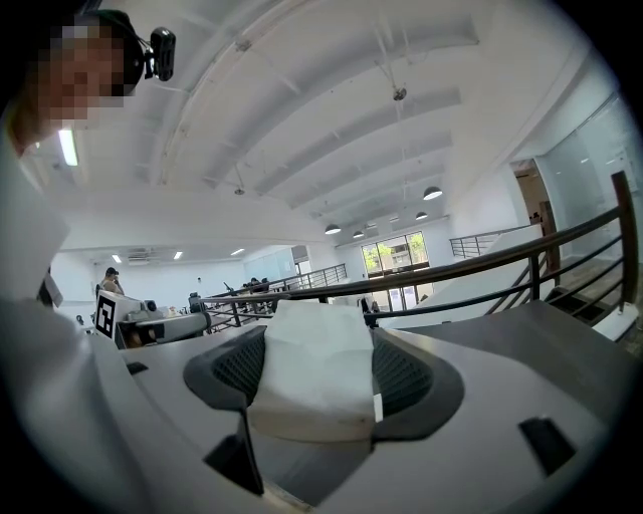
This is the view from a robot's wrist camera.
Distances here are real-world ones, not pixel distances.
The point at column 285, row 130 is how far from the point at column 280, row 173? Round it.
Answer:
The distance is about 147 cm.
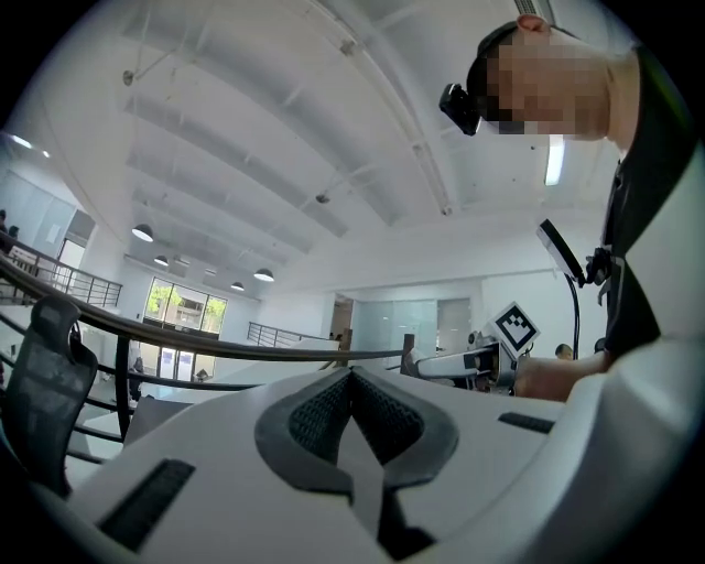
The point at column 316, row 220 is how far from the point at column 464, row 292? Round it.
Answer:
The distance is about 428 cm.
